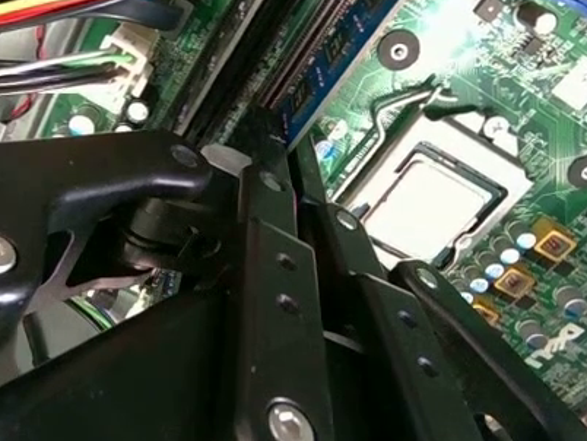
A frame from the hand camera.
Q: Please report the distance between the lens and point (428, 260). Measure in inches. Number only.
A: 8.0
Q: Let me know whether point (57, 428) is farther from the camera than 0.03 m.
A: Yes.
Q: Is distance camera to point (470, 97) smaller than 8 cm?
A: No.
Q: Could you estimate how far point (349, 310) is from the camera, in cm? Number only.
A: 10.5
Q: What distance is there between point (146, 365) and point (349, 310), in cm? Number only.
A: 4.3
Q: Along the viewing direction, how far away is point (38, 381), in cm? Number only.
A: 6.3
